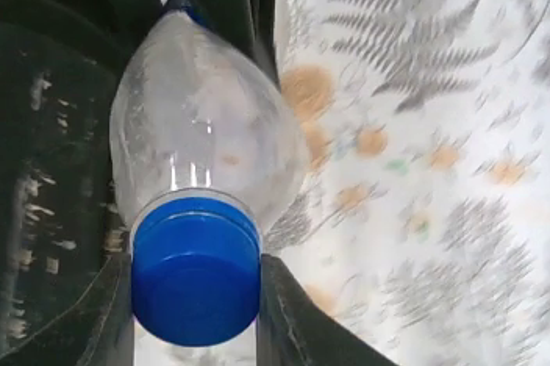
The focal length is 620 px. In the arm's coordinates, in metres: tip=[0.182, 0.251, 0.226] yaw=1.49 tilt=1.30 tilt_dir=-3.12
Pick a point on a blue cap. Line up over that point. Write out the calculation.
Blue cap: pixel (197, 246)
Spot straight below the gripper: (201, 270)
Offset right in the picture ≈ 0.006 m
Offset up in the picture ≈ -0.001 m
Picture right, in the arm's axes = (cos(yaw), sin(yaw)) = (cos(1.49), sin(1.49)) = (0.081, 0.997)
Picture up, in the arm's axes = (-sin(yaw), cos(yaw)) = (-0.997, 0.081)
Move = offset right × picture right + offset up × picture up = 0.006 × (0.081, 0.997) + (-0.001) × (-0.997, 0.081) = (0.001, 0.006) m
Target = tip + move = (0.182, 0.251) + (0.001, 0.006) = (0.183, 0.257) m
Length of the move = √(0.001² + 0.006²) = 0.006 m
Lined up to begin with (within 0.02 m)? 0.006 < 0.02, so yes
